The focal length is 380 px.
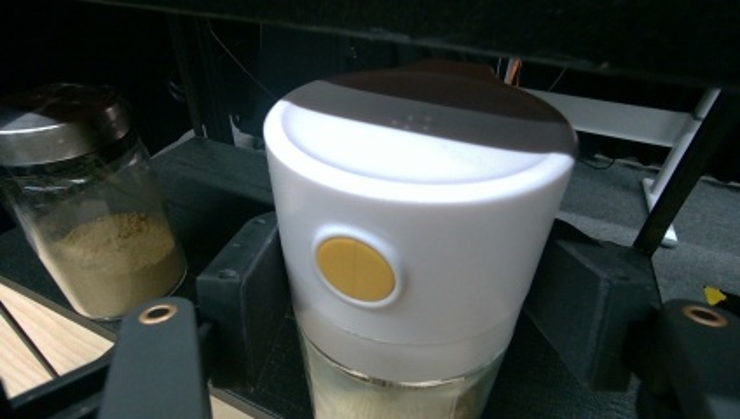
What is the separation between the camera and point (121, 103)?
6.61 inches

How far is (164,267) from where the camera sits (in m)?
0.204

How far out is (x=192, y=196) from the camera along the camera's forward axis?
0.965 feet

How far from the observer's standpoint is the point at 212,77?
1.442 metres

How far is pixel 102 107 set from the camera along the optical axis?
0.526 feet

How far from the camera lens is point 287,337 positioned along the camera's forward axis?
0.192 metres

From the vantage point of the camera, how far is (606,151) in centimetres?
182.0

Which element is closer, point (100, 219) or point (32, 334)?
point (100, 219)

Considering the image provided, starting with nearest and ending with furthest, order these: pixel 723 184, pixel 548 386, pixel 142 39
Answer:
1. pixel 548 386
2. pixel 142 39
3. pixel 723 184

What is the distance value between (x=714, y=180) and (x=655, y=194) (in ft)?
1.523

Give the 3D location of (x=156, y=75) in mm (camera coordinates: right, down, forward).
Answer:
(-802, -502, 1419)

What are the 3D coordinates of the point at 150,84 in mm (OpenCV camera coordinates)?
(-814, -464, 1405)

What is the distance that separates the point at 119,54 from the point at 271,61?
544 mm

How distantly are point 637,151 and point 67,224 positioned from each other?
2184 millimetres

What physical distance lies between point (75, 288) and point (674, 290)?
5.117 feet

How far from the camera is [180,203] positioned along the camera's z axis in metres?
0.287

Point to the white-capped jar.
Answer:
(417, 243)

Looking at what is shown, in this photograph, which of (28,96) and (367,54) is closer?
(28,96)
